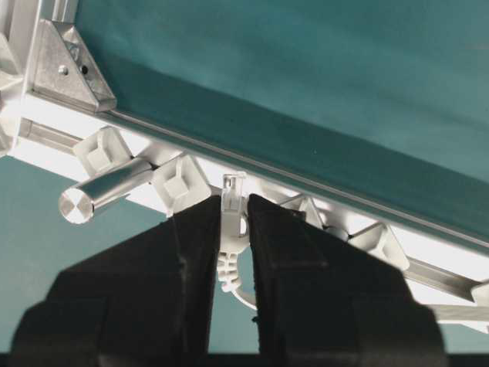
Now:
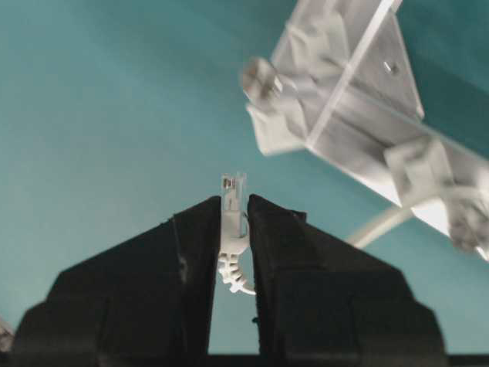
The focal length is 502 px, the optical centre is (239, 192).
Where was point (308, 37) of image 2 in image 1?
out of view
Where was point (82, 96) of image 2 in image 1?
out of view
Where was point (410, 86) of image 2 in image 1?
[81, 83]
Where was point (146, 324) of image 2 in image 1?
on the gripper
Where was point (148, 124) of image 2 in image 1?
out of view
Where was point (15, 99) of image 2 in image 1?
out of view
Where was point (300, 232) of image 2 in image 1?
on the gripper
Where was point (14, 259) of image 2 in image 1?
out of view
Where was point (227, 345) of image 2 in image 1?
hidden
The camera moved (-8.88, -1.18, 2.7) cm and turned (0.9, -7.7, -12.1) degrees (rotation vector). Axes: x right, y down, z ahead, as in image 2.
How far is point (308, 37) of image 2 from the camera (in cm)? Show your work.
Same point in image 1: out of view, so can't triangulate
Estimated depth ~ 18.3 cm
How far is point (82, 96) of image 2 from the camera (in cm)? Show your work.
Same point in image 1: out of view, so can't triangulate
Estimated depth ~ 26.7 cm
